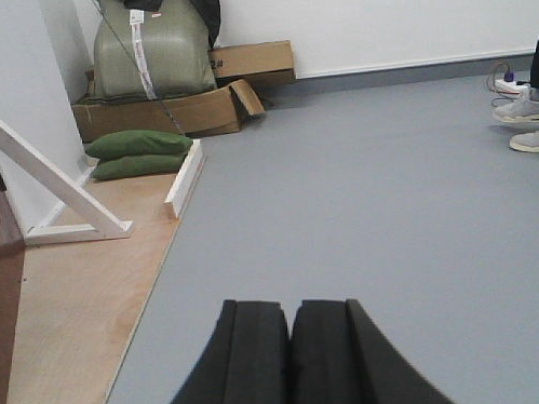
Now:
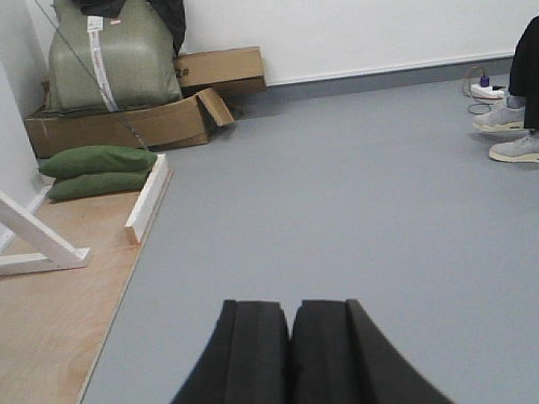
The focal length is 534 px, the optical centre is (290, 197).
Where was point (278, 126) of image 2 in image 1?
[306, 117]
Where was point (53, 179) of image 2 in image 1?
[97, 160]
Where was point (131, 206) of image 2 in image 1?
[169, 186]
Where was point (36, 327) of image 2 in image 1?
[86, 287]
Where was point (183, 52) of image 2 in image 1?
[217, 45]
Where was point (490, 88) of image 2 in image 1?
[514, 83]
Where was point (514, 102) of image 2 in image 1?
[536, 95]
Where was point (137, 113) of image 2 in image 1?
[175, 101]
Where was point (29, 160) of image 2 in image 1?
[76, 142]
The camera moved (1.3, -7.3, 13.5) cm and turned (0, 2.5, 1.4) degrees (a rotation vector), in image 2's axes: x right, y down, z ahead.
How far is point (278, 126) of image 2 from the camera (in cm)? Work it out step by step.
Same point in image 1: (306, 117)
Lens distortion: small
With the camera's turn undone = (306, 117) rotated by (0, -2.5, -1.4) degrees = (281, 117)
Shift in y = 117 - 126 = -9 px, too small to triangulate
Depth ~ 288.7 cm
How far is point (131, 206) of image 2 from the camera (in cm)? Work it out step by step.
Same point in image 1: (169, 186)
Lens distortion: small
With the camera's turn undone = (169, 186) rotated by (0, -2.5, -1.4) degrees = (144, 189)
Shift in y = 189 - 206 = -17 px
Pixels from centre = 189 - 197 = -8 px
Depth = (focal length * move down - pixels from centre * move ahead) / shift = (534 * (-7.3) - (-8) * 13.5) / (-17) = (-3898.2 - (-108)) / (-17) = -3790.2 / (-17) = 223.0 cm
